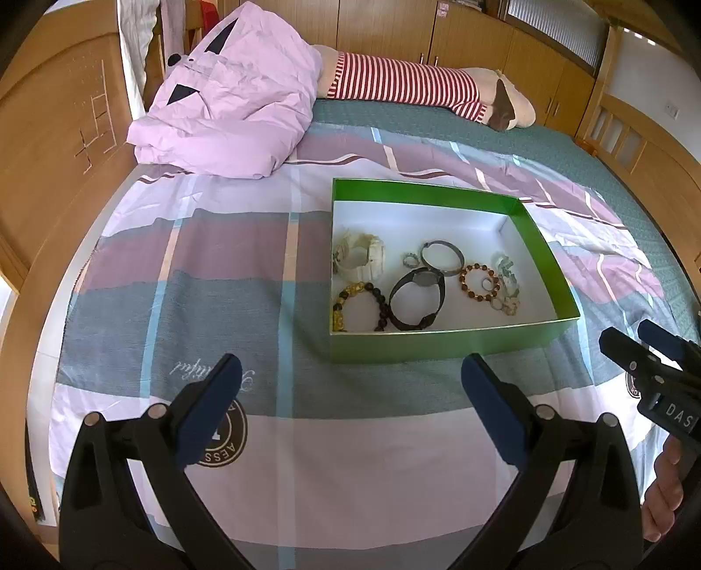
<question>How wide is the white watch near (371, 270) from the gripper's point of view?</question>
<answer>Approximately 6.0 cm.</answer>
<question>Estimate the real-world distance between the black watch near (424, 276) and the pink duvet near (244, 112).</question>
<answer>Approximately 44.9 cm.</answer>
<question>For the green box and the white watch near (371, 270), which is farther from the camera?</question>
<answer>The white watch.</answer>
